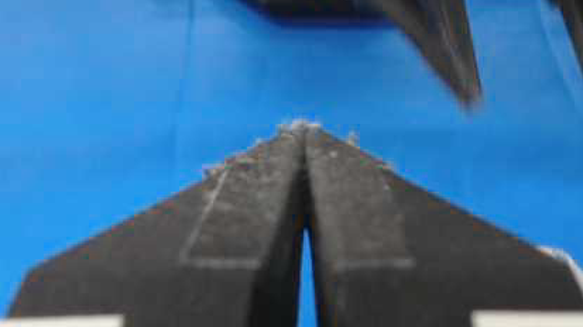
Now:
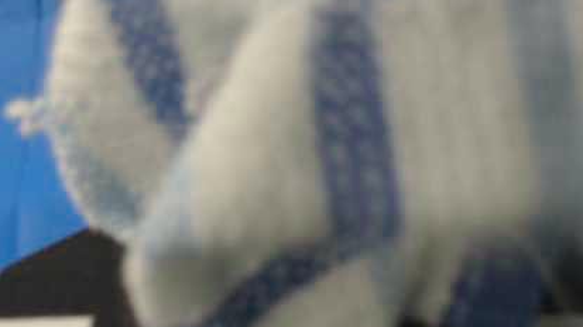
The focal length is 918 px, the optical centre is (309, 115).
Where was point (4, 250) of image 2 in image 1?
[166, 151]
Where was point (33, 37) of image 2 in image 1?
[187, 28]
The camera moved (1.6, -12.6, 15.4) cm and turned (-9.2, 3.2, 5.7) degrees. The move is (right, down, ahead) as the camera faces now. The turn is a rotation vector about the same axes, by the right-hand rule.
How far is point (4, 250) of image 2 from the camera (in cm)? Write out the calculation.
Match in image 1: (166, 151)
Lens distortion: small
Without the rotation = (166, 151) rotated by (9.2, -3.2, -5.7) degrees = (109, 20)
Shift in y = 20 - 250 = -230 px
Pixels from centre = 20 - 115 = -95 px
Depth = (focal length * move down - pixels from centre * move ahead) / shift = (918 * (-12.6) - (-95) * 15.4) / (-230) = (-11566.8 - (-1463)) / (-230) = -10103.8 / (-230) = 43.9 cm
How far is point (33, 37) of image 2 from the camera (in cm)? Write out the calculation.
Match in image 1: (187, 28)
Lens distortion: small
Without the rotation = (187, 28) rotated by (9.2, -3.2, -5.7) degrees = (114, -110)
Shift in y = -110 - 37 = -147 px
Pixels from centre = -110 - 115 = -225 px
Depth = (focal length * move down - pixels from centre * move ahead) / shift = (918 * (-12.6) - (-225) * 15.4) / (-147) = (-11566.8 - (-3465)) / (-147) = -8101.8 / (-147) = 55.1 cm
